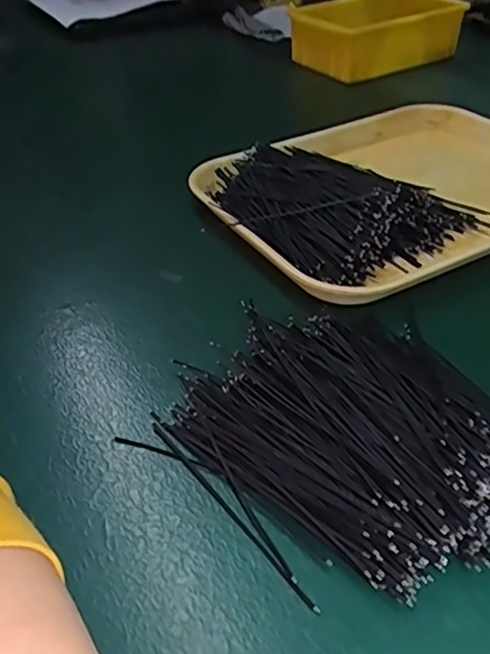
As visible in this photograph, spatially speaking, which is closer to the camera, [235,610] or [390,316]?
[235,610]

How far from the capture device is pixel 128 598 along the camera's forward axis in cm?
25.3

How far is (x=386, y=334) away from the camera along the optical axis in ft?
1.196

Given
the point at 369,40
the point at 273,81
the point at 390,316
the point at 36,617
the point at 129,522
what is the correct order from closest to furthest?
1. the point at 36,617
2. the point at 129,522
3. the point at 390,316
4. the point at 369,40
5. the point at 273,81

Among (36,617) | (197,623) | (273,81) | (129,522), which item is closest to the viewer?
(36,617)

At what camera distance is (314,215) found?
0.439 meters

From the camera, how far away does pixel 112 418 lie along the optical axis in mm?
331

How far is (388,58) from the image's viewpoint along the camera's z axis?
2.399 ft

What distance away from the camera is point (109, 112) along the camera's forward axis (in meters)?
1.076

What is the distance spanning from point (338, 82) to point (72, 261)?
2.478ft

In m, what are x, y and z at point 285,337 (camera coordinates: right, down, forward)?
(0.023, 0.006, 0.347)

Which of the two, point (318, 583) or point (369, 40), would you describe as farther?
point (369, 40)

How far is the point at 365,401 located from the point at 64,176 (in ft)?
3.025

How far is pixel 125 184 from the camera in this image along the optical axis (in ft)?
4.212

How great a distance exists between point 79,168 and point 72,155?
0.056m

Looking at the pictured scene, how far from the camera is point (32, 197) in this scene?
1011 millimetres

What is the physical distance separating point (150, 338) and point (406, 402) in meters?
0.166

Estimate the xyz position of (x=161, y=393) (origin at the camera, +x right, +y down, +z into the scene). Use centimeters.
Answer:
(-4.8, 3.8, 34.7)

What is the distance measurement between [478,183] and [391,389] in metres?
0.291

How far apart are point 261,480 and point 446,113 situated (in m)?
0.480

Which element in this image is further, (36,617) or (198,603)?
(198,603)

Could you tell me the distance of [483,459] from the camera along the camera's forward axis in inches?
10.51

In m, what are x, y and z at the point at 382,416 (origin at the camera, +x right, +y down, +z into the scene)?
(0.065, 0.043, 0.290)
